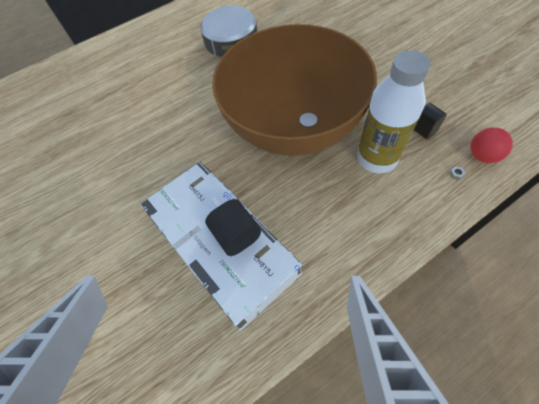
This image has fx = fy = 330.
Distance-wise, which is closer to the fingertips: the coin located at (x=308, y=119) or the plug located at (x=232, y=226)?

The plug is the closer one.

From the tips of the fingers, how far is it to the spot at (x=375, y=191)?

Estimated at 30.0 cm.

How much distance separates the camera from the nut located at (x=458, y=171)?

Estimated at 37.4 cm.

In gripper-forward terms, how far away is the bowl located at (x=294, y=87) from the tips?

38.6 cm more.

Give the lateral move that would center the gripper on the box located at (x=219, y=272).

Maybe 3.5 cm to the left.

